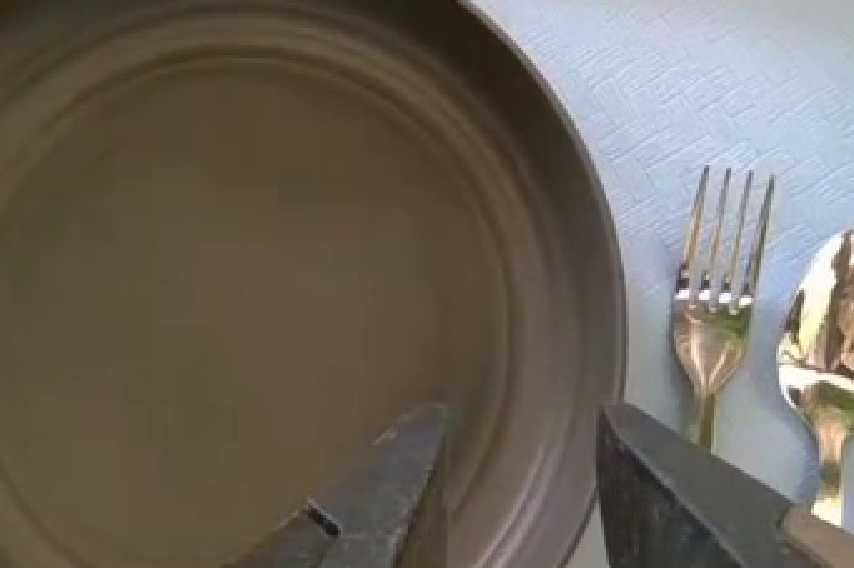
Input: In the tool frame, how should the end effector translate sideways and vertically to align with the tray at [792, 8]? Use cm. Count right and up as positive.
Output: 10.1, 5.1
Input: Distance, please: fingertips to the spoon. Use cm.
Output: 16.7
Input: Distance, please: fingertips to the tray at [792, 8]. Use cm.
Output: 21.8
